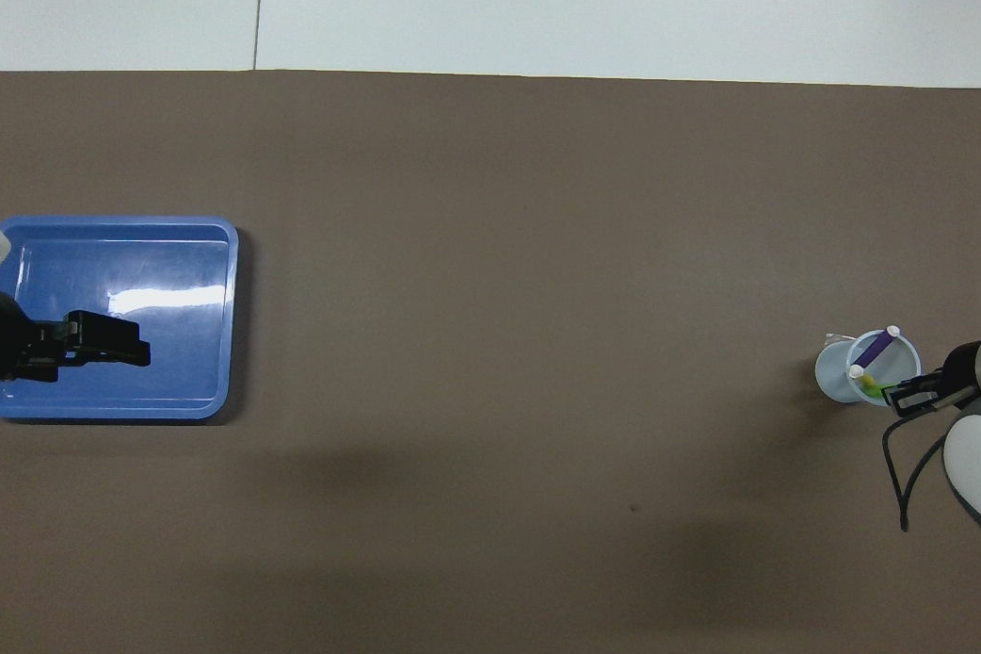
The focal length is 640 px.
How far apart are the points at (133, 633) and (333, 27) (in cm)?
86.0
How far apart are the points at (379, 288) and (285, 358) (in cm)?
15.6
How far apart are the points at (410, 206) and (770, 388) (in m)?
0.557
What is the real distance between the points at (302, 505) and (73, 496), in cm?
29.3
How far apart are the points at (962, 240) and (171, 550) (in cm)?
113.9
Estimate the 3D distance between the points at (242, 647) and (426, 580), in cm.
24.3
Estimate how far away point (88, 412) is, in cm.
83.0
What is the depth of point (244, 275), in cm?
87.9
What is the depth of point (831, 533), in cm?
84.9
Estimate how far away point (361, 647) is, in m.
0.818
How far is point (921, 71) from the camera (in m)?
0.939
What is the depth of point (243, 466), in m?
0.847
